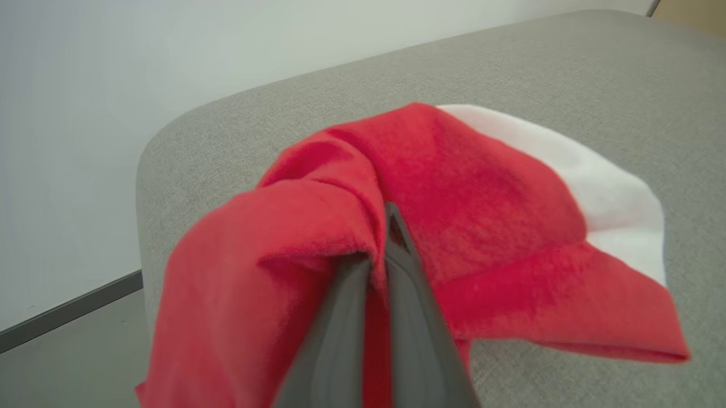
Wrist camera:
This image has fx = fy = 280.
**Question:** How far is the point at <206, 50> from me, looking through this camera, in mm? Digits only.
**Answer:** 334

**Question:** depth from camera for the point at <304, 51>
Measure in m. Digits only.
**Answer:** 0.388

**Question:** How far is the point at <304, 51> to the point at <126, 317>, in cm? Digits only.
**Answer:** 51.4

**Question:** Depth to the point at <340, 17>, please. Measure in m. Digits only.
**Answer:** 0.380

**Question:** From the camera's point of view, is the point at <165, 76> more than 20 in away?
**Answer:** no

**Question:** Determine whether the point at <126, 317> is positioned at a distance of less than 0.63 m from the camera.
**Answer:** yes

